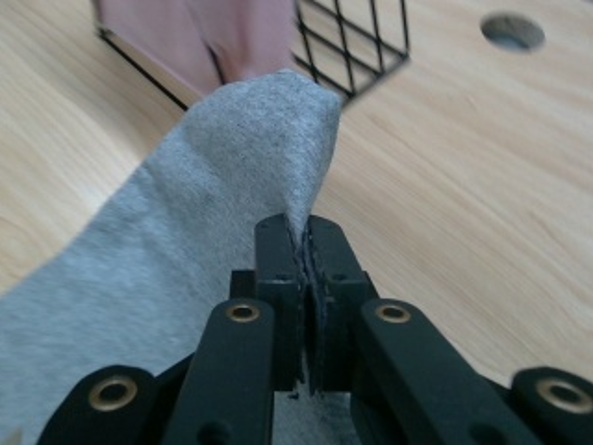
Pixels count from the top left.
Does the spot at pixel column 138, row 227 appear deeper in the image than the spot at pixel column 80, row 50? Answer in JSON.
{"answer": false}
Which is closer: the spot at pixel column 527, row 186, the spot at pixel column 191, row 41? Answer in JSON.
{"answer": "spot at pixel column 191, row 41"}
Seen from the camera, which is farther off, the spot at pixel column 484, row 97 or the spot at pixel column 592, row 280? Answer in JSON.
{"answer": "spot at pixel column 484, row 97"}
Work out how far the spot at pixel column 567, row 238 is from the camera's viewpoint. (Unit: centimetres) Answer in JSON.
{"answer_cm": 24.5}
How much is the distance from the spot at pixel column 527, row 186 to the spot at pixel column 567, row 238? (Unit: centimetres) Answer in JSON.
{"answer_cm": 3.8}
